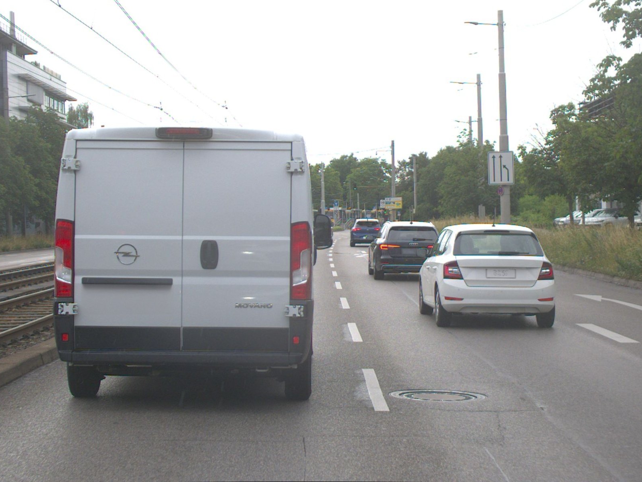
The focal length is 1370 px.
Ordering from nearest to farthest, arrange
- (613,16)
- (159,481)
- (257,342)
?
(159,481)
(257,342)
(613,16)

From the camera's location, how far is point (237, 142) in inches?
390

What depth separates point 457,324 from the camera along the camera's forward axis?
1876 cm

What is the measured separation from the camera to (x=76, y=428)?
9945 mm

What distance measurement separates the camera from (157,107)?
995 centimetres

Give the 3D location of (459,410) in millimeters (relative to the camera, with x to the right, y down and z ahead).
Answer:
(1123, 1369, 11204)

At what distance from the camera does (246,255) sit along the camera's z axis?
32.5 ft

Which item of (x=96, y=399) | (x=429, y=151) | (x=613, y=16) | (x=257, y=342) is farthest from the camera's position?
(x=429, y=151)

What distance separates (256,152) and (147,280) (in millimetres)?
1208

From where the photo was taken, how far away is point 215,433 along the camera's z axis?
9880 mm

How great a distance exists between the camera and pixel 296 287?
32.6ft

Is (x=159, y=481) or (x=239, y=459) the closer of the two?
(x=159, y=481)

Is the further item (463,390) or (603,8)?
(603,8)

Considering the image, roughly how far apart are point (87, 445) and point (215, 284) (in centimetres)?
147

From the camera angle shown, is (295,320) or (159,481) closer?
(159,481)

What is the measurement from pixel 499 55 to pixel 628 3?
35.7m

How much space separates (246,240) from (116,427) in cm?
166

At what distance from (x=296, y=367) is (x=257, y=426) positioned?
0.64m

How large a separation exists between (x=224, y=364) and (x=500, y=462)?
2159 mm

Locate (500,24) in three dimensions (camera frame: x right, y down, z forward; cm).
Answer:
(873, -1044, 6702)

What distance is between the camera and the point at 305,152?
9934 mm

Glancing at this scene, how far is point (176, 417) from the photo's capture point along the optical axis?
34.2 feet

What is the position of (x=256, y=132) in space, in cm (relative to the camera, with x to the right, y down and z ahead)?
(-47, -78, 996)
